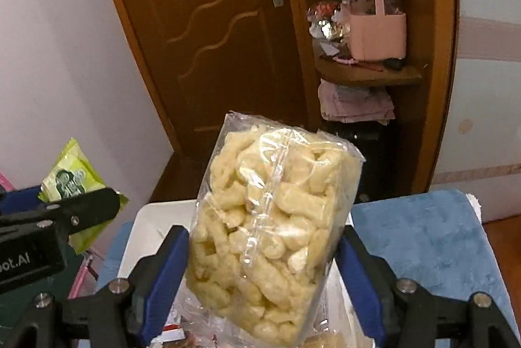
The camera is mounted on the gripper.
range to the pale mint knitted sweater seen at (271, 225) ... Not found.
pixel of the bin ... (137, 244)
